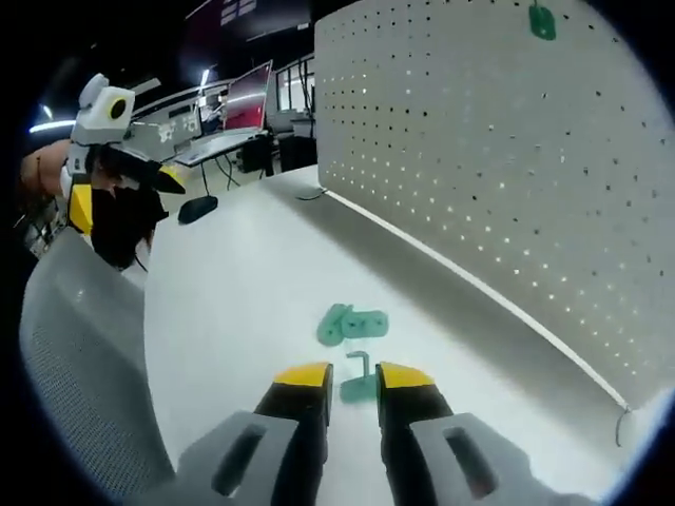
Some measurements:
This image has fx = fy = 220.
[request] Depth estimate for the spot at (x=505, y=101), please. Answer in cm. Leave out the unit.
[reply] 12.5
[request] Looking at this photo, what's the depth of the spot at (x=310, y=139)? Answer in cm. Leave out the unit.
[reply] 224.1
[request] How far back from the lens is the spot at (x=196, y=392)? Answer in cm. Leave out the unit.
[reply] 13.8
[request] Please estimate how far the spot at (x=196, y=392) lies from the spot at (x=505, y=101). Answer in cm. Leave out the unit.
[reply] 38.1
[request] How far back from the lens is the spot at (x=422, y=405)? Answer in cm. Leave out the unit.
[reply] 6.4
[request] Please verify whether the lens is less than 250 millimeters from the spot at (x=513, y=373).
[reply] yes
